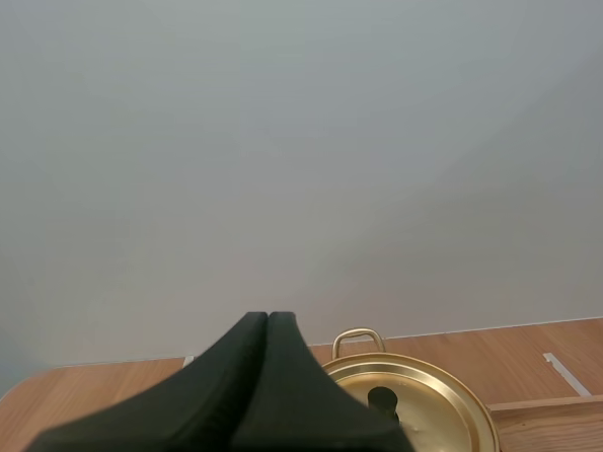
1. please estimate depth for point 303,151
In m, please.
Roughly 0.42 meters from the viewpoint.
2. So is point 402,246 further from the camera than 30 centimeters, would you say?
Yep.
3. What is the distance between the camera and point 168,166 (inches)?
Close to 17 inches.
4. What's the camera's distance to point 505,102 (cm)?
Somewhere near 41 centimeters.
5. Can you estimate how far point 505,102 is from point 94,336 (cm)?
About 57 centimeters, straight-line.
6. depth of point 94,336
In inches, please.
Looks like 20 inches.
